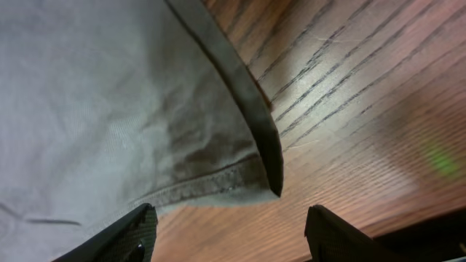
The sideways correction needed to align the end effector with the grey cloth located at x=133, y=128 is 0.055 m to the left.
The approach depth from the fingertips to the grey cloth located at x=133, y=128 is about 0.049 m.
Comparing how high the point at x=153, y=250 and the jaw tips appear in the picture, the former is lower.
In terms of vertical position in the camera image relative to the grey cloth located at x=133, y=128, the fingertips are further down.
